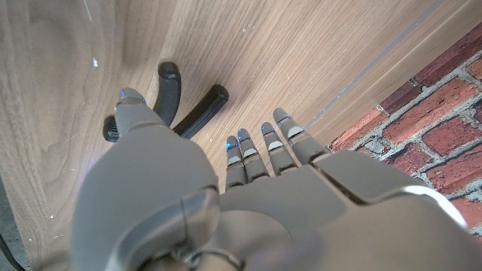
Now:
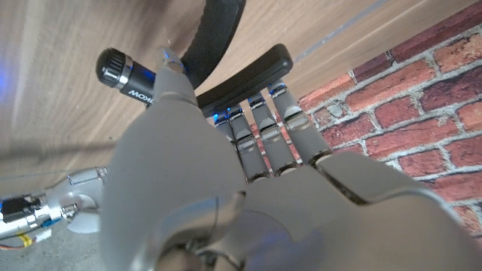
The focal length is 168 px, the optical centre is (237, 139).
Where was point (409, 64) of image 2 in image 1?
[442, 85]
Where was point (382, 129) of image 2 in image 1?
[442, 157]
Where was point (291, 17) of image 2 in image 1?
[302, 94]
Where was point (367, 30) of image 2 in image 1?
[379, 75]
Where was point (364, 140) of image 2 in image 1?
[424, 173]
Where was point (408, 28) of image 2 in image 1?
[424, 58]
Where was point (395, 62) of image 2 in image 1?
[424, 87]
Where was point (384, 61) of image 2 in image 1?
[411, 88]
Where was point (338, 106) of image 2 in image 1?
[377, 142]
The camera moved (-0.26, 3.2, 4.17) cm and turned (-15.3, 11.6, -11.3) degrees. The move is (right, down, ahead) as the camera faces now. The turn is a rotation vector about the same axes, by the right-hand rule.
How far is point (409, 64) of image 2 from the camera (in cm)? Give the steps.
Same point in image 1: (442, 85)
Lens distortion: small, but non-square pixels can throw off triangulation
Depth by eye ≈ 44.5 cm
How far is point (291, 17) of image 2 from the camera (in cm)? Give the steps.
Same point in image 1: (302, 94)
Lens distortion: small, but non-square pixels can throw off triangulation
Depth by eye ≈ 25.2 cm
